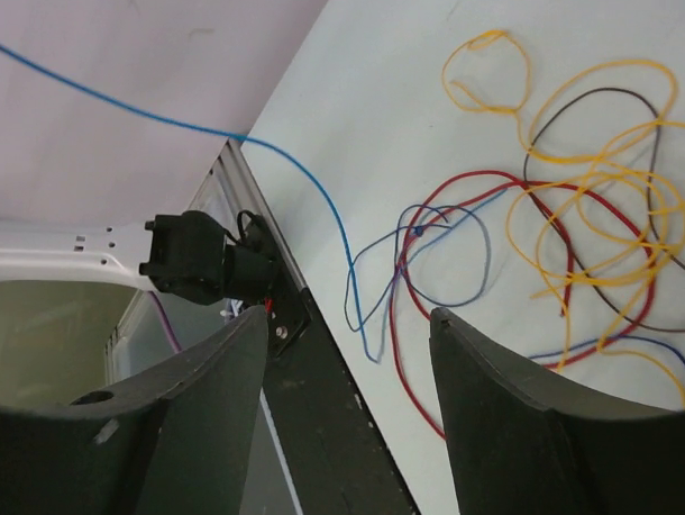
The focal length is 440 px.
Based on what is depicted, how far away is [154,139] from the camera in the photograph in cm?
70.3

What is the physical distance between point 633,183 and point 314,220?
12.87 inches

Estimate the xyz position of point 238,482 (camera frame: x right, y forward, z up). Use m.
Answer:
(-0.026, 0.108, -0.056)

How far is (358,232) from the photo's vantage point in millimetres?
457

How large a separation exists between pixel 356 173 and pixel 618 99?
0.834 feet

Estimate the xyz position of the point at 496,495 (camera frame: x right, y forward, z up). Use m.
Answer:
(0.028, 0.079, -0.044)

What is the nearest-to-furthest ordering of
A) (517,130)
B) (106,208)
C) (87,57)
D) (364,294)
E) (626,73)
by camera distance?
(626,73)
(517,130)
(364,294)
(87,57)
(106,208)

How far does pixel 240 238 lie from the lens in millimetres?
586

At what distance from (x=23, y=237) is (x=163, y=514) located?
1.481ft

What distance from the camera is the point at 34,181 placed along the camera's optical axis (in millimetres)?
676

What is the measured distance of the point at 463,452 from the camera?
103 mm

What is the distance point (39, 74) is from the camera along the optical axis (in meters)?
0.587

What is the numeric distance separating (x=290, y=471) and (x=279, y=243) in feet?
0.867

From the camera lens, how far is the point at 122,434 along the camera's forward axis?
55 millimetres

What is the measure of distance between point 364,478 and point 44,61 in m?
0.639

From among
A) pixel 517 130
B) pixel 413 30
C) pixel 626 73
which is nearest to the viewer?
pixel 626 73

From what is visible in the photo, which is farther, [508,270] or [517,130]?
[517,130]

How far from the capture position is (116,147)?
68.8cm

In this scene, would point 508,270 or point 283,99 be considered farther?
point 283,99

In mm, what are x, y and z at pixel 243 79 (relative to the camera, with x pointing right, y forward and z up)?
(-156, 693, 279)

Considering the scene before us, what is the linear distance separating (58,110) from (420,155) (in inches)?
20.81

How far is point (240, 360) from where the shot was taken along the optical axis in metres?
0.110

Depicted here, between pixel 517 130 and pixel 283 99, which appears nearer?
pixel 517 130
